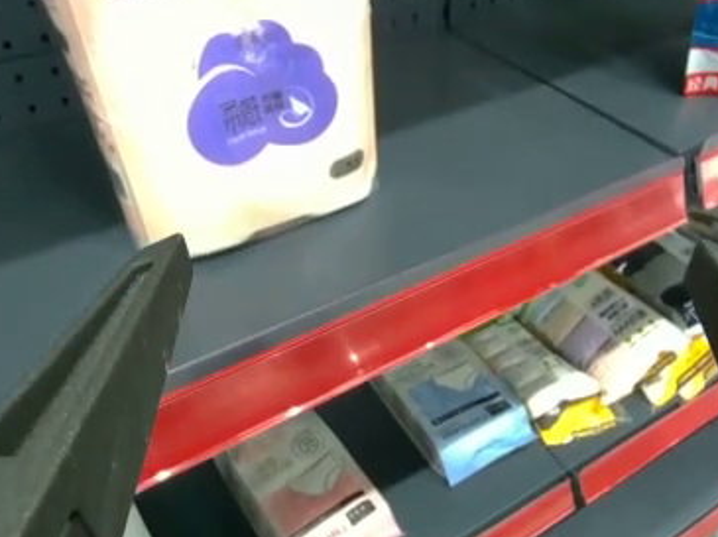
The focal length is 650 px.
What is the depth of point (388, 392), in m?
0.801
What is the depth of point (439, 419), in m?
0.743
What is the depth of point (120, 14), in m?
0.293
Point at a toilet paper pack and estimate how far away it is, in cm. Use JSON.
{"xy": [209, 14], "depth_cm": 30.9}
